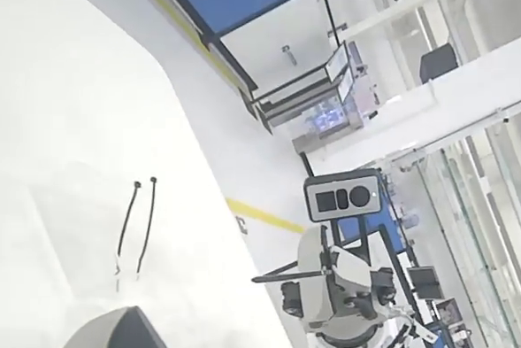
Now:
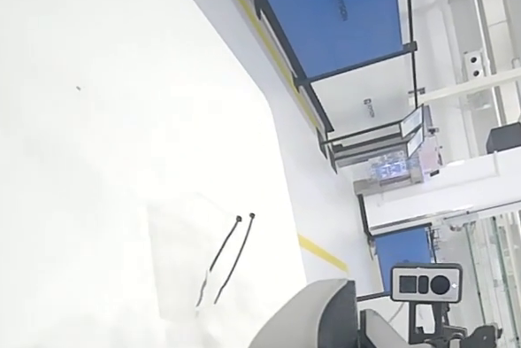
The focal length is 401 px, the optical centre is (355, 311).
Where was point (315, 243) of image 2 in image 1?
[263, 210]
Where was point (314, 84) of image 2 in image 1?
[224, 39]
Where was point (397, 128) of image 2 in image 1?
[324, 73]
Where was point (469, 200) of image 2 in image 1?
[413, 137]
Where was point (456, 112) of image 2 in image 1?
[384, 43]
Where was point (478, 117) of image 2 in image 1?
[408, 45]
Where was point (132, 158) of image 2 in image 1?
out of view
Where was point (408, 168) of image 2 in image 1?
[345, 114]
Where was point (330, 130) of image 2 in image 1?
[254, 88]
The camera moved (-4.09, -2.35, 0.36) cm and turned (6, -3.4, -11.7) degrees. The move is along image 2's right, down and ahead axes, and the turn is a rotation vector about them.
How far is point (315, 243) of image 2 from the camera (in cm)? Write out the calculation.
In image 1: (263, 210)
Lens distortion: small
Without the rotation = (263, 210) rotated by (-6, 3.4, 11.7) degrees = (307, 241)
Disparity in x = 307 - 315 = -8 px, too small to triangulate
Depth by eye ~ 307.4 cm
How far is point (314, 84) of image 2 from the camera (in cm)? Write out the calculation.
In image 1: (224, 39)
Lens distortion: small
Without the rotation = (224, 39) rotated by (-6, 3.4, 11.7) degrees = (306, 83)
Disparity in x = 306 - 314 = -8 px, too small to triangulate
Depth by eye ~ 324.7 cm
